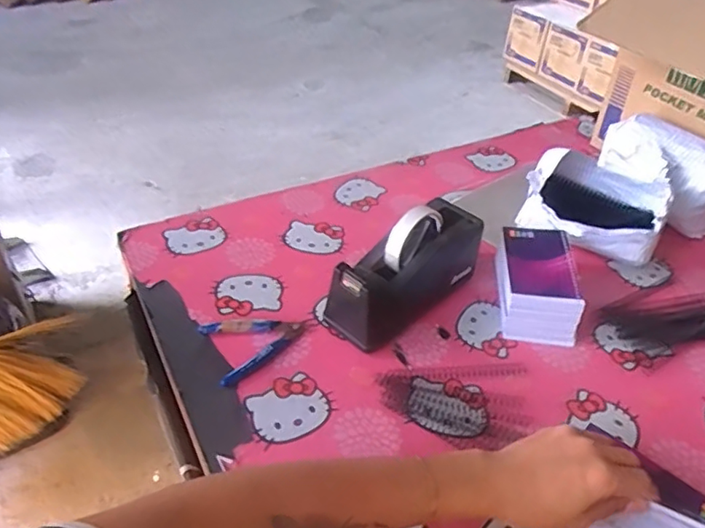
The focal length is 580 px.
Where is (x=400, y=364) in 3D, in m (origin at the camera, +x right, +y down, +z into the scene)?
(0.054, 0.112, 0.645)

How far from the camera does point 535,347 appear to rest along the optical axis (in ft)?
2.222

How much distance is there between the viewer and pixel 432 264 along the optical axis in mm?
671

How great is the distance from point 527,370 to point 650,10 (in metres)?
0.626

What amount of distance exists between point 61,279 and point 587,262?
6.042 feet

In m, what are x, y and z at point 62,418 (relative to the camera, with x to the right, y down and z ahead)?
(-0.813, 0.435, 1.634)

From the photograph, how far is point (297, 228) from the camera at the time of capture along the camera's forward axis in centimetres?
83.5

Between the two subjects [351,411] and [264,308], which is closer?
[351,411]

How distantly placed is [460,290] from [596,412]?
0.219m

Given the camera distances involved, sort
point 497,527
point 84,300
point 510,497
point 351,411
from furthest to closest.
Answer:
point 84,300
point 351,411
point 497,527
point 510,497

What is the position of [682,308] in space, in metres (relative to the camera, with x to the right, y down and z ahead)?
(0.410, 0.056, 0.715)

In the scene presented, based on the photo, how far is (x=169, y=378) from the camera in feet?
2.043

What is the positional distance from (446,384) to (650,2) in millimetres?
689

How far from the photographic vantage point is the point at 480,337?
0.685 m

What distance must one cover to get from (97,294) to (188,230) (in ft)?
4.700

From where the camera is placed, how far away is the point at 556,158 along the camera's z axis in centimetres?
79.7

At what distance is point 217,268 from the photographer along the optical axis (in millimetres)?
759

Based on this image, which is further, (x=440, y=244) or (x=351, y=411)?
(x=440, y=244)

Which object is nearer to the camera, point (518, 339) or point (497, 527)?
point (497, 527)

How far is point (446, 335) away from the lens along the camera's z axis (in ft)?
2.242

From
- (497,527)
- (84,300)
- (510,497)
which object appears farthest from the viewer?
(84,300)

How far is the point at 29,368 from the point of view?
54.79 inches

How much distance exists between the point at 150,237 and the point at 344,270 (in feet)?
1.067
